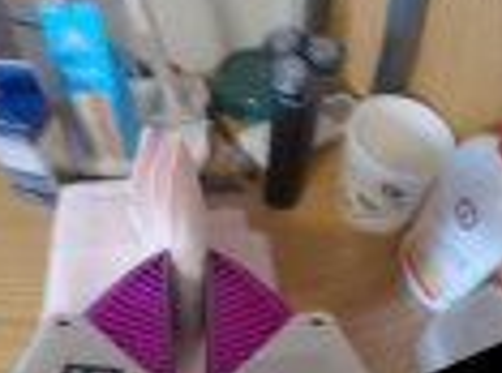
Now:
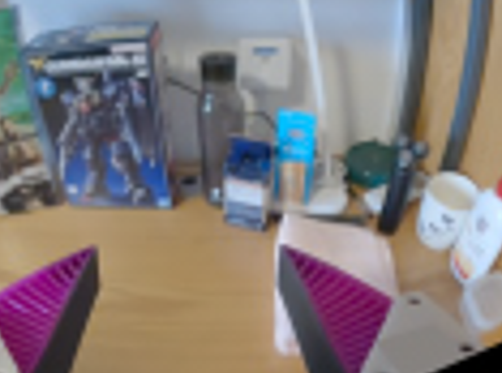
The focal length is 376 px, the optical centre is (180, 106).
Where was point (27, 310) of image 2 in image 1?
on the gripper
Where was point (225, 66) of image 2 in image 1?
out of view
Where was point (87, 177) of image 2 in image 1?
out of view
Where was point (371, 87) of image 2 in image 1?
out of view
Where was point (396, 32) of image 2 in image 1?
out of view
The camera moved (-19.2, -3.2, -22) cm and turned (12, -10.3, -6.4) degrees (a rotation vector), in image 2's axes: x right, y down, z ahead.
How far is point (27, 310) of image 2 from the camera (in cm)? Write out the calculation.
Match in image 1: it moves with the camera, so can't triangulate
Estimated depth ~ 9.6 cm
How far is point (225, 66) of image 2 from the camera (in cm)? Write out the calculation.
Match in image 1: out of view, so can't triangulate
Estimated depth ~ 53.0 cm
